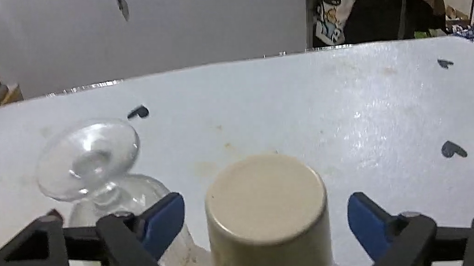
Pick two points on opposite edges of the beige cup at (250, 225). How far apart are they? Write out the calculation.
Physical size ≈ 5.1 cm
Edges: (208, 229), (328, 219)
Apparent size = √((328 - 208)² + (229 - 219)²) = 120 px
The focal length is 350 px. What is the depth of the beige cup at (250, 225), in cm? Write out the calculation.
Depth = focal length · physical size / apparent size = 350 · 5.1 / 120 = 14.9 cm
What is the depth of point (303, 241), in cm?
13.2
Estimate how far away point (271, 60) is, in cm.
46.8
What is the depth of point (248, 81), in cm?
42.6
